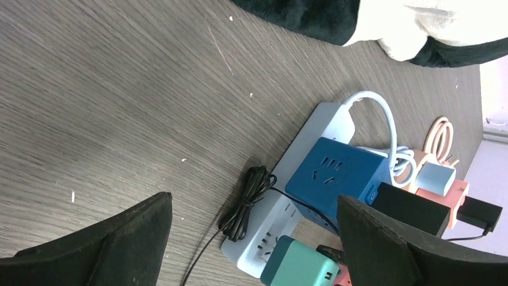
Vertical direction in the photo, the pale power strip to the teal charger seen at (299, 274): down.
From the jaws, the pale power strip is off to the right as seen in the photo.
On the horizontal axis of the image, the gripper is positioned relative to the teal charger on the left.
